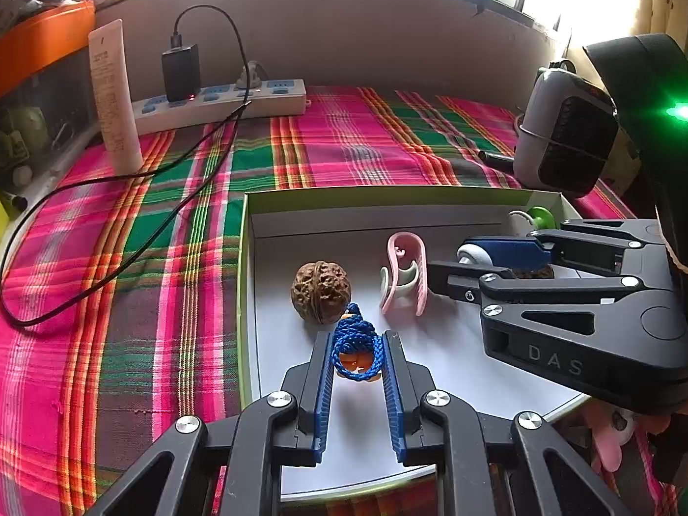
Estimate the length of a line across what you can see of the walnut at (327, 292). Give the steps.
True size ≈ 2.8 cm
Edges: (290, 292), (350, 292)
Size in the image = 350 − 290 = 60 px
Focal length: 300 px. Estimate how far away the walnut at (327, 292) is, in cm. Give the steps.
Distance = focal length × true size ÷ size in the image = 300 × 2.8 ÷ 60 = 14.0 cm
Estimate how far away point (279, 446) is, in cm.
6.3
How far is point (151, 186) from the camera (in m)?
0.205
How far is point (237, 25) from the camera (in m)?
0.324
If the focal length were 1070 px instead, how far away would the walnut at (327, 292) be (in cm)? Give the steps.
Distance = focal length × true size ÷ size in the image = 1070 × 2.8 ÷ 60 = 49.9 cm
